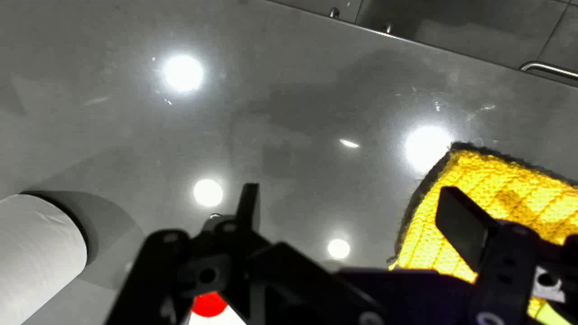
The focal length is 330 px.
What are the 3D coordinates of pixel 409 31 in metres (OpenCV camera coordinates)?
(0.391, -0.427, 1.077)

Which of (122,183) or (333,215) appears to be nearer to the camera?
(333,215)

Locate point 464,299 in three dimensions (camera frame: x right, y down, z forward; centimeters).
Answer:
(4.5, 3.5, 8.5)

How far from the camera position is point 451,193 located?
0.487ft

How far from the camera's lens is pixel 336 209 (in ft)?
1.393

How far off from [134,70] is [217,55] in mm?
115

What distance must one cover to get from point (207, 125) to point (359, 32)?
212 millimetres

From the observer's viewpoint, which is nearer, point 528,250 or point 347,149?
point 528,250

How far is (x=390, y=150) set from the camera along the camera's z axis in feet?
1.247

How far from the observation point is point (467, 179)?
1.142 feet

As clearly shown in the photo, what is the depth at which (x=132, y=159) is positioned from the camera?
47.0cm

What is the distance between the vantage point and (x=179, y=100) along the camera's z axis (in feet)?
1.367

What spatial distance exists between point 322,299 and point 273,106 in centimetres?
33.2

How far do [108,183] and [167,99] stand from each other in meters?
0.179

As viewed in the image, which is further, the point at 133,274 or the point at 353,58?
the point at 353,58

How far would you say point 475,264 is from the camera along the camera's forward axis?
0.131 meters

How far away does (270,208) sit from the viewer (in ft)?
1.470
